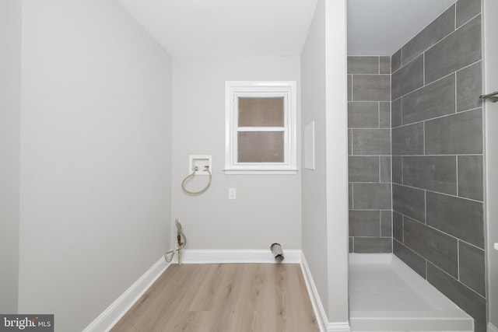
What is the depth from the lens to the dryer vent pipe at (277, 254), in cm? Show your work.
Opposite edges: (273, 243), (282, 262)
True size across the view ≈ 23.5 cm
Size in the image = sqrt((282 - 273)^2 + (262 - 243)^2) = 21 px
Focal length ≈ 210 px
Depth = focal length * true size / size in the image = 210 * 23.5 / 21 = 235.0 cm
